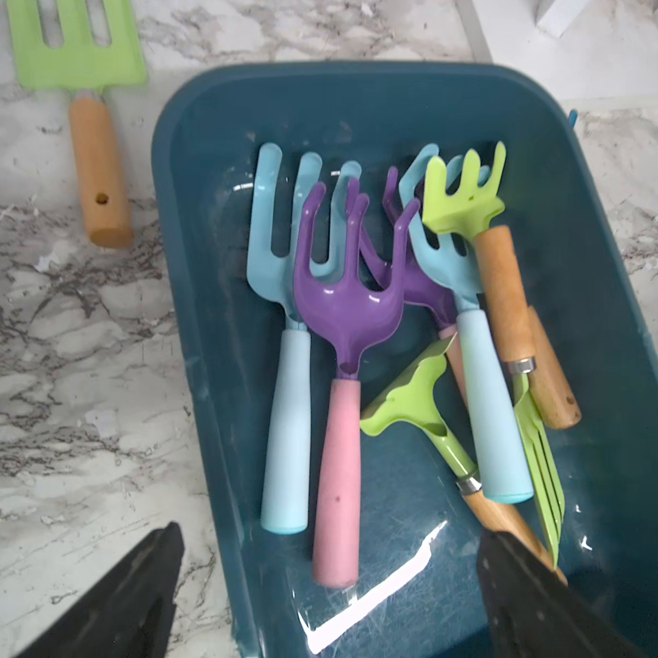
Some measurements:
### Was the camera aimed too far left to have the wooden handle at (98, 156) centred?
no

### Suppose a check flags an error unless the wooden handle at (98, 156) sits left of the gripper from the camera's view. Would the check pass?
yes

